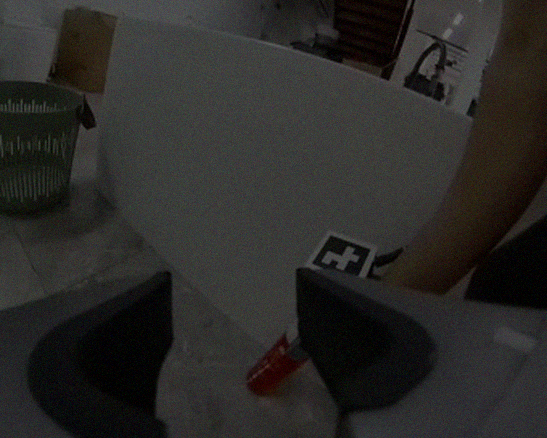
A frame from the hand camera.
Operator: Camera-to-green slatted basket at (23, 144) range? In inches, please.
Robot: About 13.9 inches.
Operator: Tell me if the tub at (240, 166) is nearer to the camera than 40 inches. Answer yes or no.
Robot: yes
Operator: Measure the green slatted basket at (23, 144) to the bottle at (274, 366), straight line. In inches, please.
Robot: About 27.0 inches, straight-line.
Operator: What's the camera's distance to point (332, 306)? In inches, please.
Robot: 3.4 inches.
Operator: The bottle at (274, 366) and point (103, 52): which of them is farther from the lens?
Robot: Point (103, 52) is the farther one.
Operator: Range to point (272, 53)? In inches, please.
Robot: Close to 12.4 inches.
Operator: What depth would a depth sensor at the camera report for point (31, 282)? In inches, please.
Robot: Point (31, 282) sits about 14.8 inches away.
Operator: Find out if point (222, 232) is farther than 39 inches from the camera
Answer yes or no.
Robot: no
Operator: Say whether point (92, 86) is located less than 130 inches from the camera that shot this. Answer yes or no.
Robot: yes
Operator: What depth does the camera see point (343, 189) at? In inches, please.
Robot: I'd estimate 14.0 inches.
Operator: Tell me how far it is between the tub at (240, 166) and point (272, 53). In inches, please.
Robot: Somewhere around 7.8 inches.
